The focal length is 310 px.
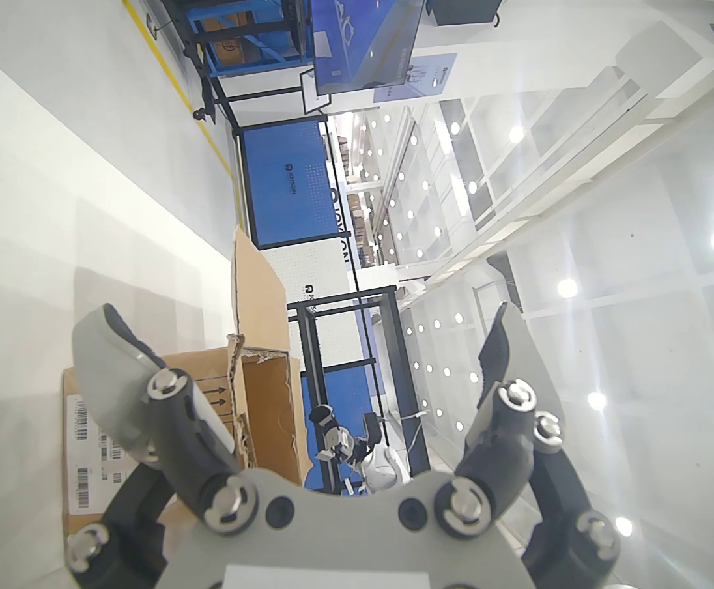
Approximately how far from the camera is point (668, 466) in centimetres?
393.3

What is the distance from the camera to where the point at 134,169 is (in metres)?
1.495

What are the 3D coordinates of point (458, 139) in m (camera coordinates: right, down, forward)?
(1.746, -2.658, 5.292)

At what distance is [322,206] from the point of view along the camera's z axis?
11.763ft

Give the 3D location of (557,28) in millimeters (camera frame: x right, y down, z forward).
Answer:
(2174, -2878, 3178)

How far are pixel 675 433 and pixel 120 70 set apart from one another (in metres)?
6.652

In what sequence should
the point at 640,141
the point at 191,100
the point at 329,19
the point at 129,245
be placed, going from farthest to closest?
the point at 640,141 → the point at 191,100 → the point at 329,19 → the point at 129,245

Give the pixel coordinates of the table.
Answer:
(2, 367)

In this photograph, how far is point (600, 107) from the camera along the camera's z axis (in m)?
4.356

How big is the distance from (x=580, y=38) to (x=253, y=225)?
4.255m

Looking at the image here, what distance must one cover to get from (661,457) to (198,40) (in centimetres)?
701.3

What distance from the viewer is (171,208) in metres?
1.844

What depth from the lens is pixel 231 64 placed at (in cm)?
281.9

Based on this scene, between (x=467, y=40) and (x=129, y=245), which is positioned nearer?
(x=129, y=245)

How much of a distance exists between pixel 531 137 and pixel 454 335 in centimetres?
367.1

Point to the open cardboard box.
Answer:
[268,399]

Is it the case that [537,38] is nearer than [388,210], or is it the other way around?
[537,38]

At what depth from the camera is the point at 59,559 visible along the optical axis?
21.6 cm

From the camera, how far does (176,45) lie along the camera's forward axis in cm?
222.3
